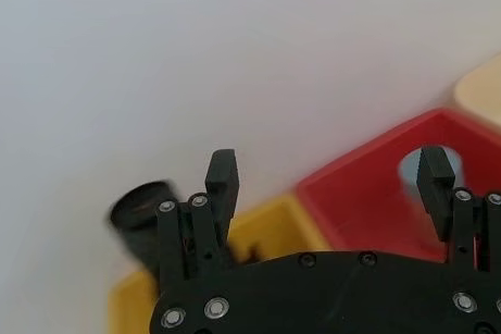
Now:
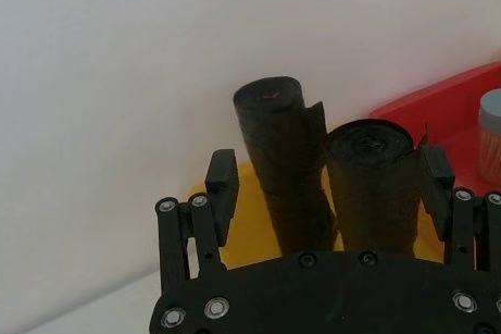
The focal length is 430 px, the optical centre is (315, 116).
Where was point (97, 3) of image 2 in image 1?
out of view
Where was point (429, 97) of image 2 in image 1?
[359, 160]
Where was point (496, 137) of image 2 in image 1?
[417, 204]
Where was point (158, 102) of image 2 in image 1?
[47, 220]
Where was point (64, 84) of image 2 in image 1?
out of view
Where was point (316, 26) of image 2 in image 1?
[211, 114]
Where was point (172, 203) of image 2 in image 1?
on the gripper
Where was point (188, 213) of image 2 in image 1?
on the gripper
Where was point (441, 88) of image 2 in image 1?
[372, 148]
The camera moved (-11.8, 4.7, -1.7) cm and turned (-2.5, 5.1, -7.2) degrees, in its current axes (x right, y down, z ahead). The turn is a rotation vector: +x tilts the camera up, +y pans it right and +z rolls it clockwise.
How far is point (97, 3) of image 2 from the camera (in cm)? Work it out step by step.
Same point in image 1: out of view, so can't triangulate
Depth ≈ 27.0 cm
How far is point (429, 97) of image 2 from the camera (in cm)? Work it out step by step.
Same point in image 1: (359, 160)
Lens distortion: small
With the camera's turn undone = (359, 160) rotated by (2.5, -5.1, 7.2) degrees = (316, 144)
Disparity in x = 316 − 429 = -113 px
Pixels from centre = 316 − 315 = 1 px
Depth = (focal length × move right − pixels from centre × move ahead) / disparity = (430 × (-11.8) − 1 × (-1.7)) / (-113) = (-5074 − (-1.7)) / (-113) = -5072.3 / (-113) = 44.9 cm
